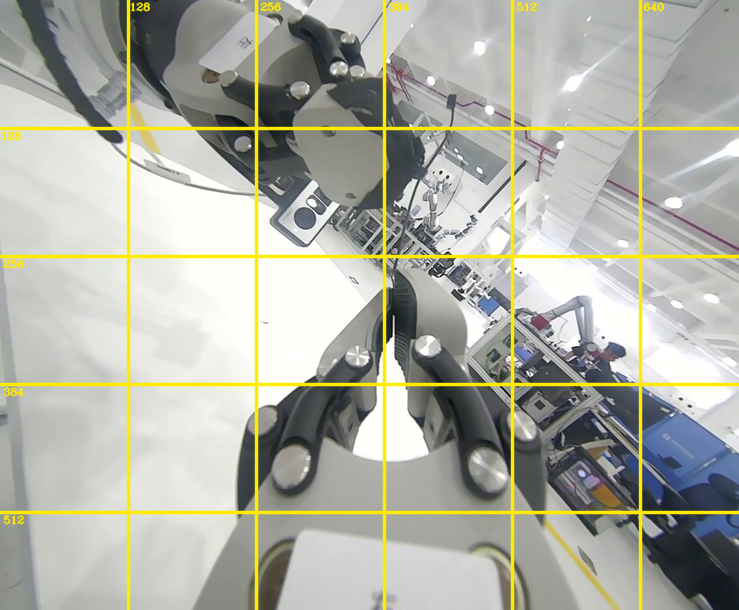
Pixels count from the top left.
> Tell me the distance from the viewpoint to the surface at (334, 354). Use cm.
Maybe 8.5 cm.
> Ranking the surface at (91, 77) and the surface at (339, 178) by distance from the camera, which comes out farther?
The surface at (91, 77) is the farther one.
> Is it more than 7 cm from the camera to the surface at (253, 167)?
Yep
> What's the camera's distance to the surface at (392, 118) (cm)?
The camera is 10.1 cm from the surface at (392, 118).
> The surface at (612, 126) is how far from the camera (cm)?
I'd say 397.2 cm.
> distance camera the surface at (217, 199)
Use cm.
Depth: 60.2 cm.
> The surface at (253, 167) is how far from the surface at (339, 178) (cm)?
4.3 cm or so.
